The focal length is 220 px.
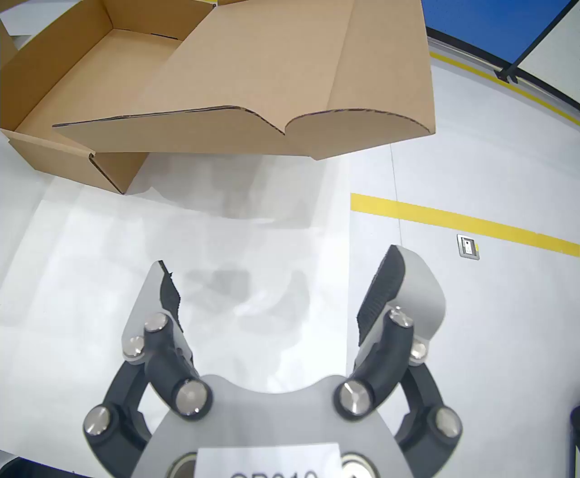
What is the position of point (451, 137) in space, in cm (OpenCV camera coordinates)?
(98.0, -60.6, 119.2)

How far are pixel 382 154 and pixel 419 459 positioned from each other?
4.215 ft

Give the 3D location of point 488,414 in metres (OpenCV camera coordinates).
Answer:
(0.820, 0.687, 0.782)

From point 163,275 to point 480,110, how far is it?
203.1 cm

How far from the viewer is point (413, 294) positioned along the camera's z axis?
3.08 inches

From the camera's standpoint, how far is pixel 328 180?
31.9cm

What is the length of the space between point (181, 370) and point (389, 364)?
63 mm

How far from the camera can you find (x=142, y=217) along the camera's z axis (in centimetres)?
25.9

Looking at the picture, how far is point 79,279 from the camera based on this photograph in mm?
225

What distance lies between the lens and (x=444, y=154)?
45.43 inches

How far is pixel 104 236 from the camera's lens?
24.3 cm

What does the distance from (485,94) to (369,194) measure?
1.395 metres

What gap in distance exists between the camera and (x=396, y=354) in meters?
0.067

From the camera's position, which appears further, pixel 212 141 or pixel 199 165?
pixel 199 165

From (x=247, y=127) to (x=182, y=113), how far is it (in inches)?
1.34

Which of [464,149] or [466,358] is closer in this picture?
[466,358]

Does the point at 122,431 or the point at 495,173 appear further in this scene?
the point at 495,173

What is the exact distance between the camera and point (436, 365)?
82.6 cm

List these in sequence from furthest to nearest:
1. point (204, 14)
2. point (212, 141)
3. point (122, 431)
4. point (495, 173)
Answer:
point (495, 173), point (204, 14), point (212, 141), point (122, 431)

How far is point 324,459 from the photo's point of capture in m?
0.047

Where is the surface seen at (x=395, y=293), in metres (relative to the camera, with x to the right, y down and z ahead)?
(0.042, 0.020, 0.080)

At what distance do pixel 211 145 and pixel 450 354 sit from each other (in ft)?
3.714

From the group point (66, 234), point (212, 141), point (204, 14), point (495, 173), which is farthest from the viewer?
point (495, 173)
